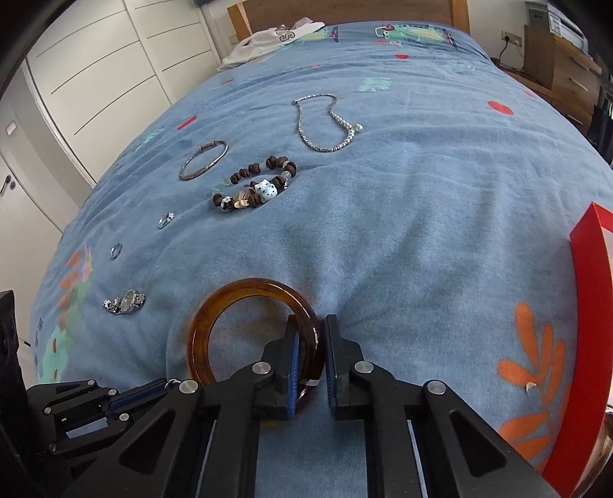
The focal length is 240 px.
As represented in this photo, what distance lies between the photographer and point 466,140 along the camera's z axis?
16.5 cm

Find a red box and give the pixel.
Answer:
(586,291)

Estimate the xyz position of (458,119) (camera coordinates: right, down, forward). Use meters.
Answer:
(0.162, -0.156, 0.189)

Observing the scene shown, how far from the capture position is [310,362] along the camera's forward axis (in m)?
0.101

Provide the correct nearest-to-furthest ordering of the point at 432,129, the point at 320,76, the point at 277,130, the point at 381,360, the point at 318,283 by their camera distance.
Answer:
the point at 381,360 → the point at 318,283 → the point at 432,129 → the point at 277,130 → the point at 320,76

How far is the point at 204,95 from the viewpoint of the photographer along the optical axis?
1.702ft

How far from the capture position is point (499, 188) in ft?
0.426

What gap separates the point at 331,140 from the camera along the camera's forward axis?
0.641ft

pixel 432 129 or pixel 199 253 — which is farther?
pixel 432 129

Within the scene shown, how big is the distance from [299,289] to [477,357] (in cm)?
9.7

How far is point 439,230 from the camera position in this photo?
121 mm

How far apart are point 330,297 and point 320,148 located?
0.459 ft

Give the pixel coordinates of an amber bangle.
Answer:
(249,306)

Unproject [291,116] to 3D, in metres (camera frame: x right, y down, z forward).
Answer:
(-0.024, -0.172, 0.243)

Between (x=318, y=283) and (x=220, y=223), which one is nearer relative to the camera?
(x=318, y=283)

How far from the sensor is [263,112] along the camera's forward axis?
0.894 feet

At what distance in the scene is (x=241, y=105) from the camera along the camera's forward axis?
321 mm

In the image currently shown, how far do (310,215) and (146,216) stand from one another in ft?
0.640

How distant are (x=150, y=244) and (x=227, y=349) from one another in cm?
14.4
